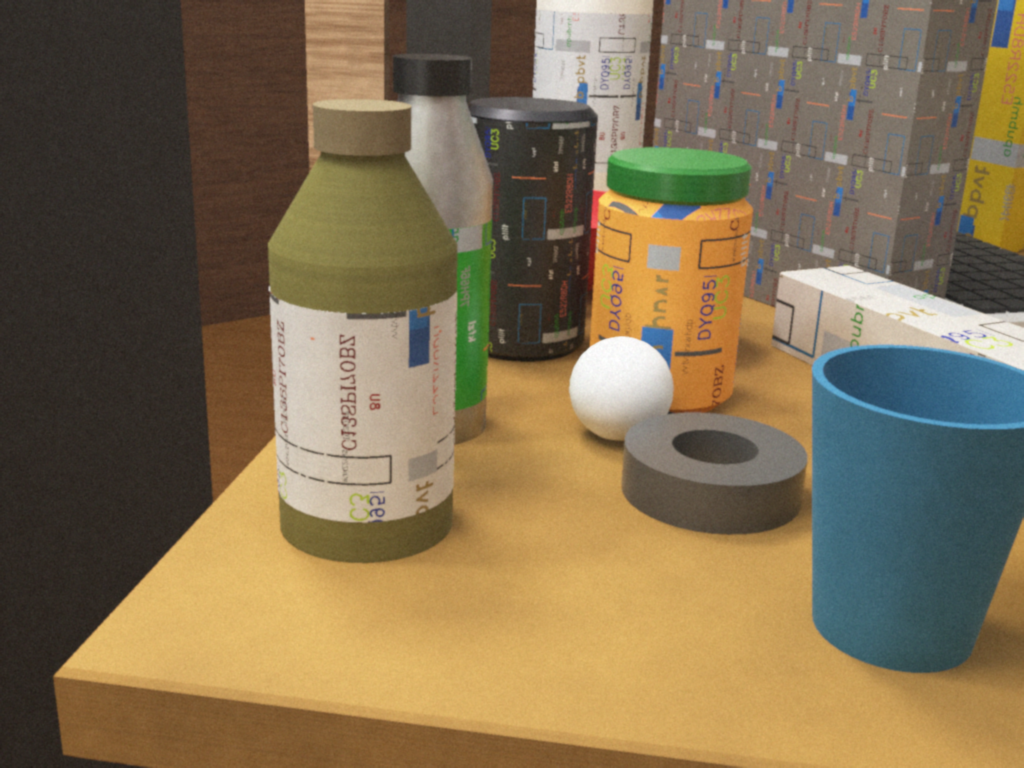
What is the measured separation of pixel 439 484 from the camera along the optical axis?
36.9 cm

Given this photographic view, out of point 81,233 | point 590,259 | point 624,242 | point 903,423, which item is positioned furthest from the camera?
point 81,233

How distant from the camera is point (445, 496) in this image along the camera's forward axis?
0.375 metres

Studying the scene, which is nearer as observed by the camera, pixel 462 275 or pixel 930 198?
pixel 462 275

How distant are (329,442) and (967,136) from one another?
40.9 centimetres

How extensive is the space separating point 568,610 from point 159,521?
35.49 inches

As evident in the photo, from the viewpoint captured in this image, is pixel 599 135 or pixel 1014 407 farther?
pixel 599 135

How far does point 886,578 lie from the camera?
305 millimetres

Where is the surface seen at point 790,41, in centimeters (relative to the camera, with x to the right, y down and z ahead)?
(15.4, -19.0, 61.8)

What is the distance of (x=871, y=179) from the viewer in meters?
0.587

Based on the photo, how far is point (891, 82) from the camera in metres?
0.567

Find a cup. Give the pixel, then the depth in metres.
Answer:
(912, 499), 0.292 metres

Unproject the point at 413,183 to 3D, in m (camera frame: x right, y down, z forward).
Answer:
(-0.030, -0.062, 0.343)

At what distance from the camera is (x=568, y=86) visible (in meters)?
0.830

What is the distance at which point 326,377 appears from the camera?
34.1 cm

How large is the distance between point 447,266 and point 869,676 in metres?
0.172

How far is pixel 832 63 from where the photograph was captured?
0.596 meters

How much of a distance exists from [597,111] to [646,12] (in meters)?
0.081
